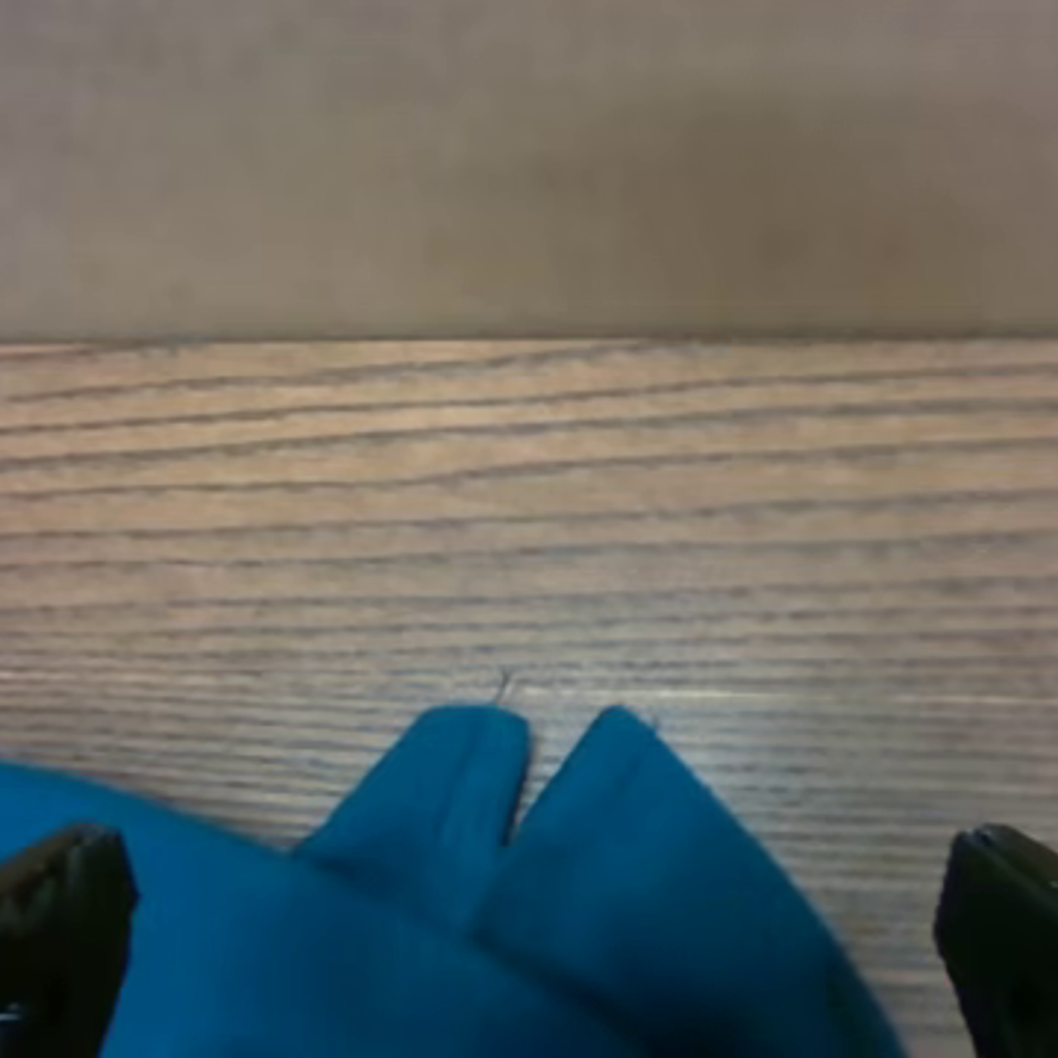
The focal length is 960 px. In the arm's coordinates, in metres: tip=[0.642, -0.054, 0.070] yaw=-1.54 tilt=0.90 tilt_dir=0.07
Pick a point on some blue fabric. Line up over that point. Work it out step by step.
Blue fabric: at (598, 936)
Spot straight below the gripper: (555, 926)
Offset right in the image ≈ 0.007 m
Offset up in the image ≈ -0.001 m
Image right, in the arm's axes = (cos(yaw), sin(yaw)) = (cos(-1.54), sin(-1.54)) = (0.031, -1.000)
Image up, in the arm's axes = (-sin(yaw), cos(yaw)) = (1.000, 0.031)
Move = offset right * image right + offset up * image up = 0.007 * (0.031, -1.000) + (-0.001) * (1.000, 0.031) = (-0.001, -0.007) m
Target = tip + move = (0.642, -0.054) + (-0.001, -0.007) = (0.641, -0.061) m
Distance to move = sqrt((-0.001)^2 + (-0.007)^2) = 0.007 m
Lined up already (within 0.02 m)? 0.007 < 0.02, so yes
